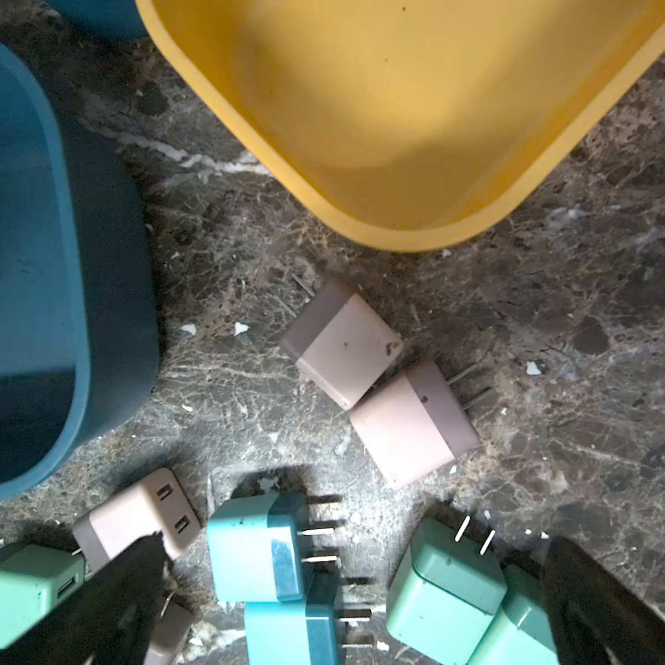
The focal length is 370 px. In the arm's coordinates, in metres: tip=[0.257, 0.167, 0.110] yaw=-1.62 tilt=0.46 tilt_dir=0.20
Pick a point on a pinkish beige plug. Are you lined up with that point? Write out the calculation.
Pinkish beige plug: pixel (415, 430)
Going straight down, the gripper lands at: (371, 456)
Gap right in the image ~ 0.019 m
Gap up in the image ~ 0.012 m
Image right, in the arm's axes = (cos(yaw), sin(yaw)) = (cos(-1.62), sin(-1.62)) = (-0.049, -0.999)
Image up, in the arm's axes = (-sin(yaw), cos(yaw)) = (0.999, -0.049)
Move = gap right * image right + gap up * image up = 0.019 * (-0.049, -0.999) + 0.012 * (0.999, -0.049) = (0.011, -0.020) m
Goal = tip + move = (0.257, 0.167) + (0.011, -0.020) = (0.268, 0.147) m
Length of the move = sqrt(0.011**2 + (-0.020)**2) = 0.023 m
Lined up (within 0.02 m)? 0.023 >= 0.02, so no
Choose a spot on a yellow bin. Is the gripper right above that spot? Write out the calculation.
Yellow bin: pixel (412, 109)
Going straight down, the gripper lands at: (371, 456)
Gap right in the image ~ 0.016 m
Gap up in the image ~ 0.153 m
Image right, in the arm's axes = (cos(yaw), sin(yaw)) = (cos(-1.62), sin(-1.62)) = (-0.049, -0.999)
Image up, in the arm's axes = (-sin(yaw), cos(yaw)) = (0.999, -0.049)
Move = gap right * image right + gap up * image up = 0.016 * (-0.049, -0.999) + 0.153 * (0.999, -0.049) = (0.152, -0.023) m
Goal = tip + move = (0.257, 0.167) + (0.152, -0.023) = (0.409, 0.144) m
Length of the move = sqrt(0.152**2 + (-0.023)**2) = 0.154 m
Lined up (within 0.02 m)? 0.154 >= 0.02, so no
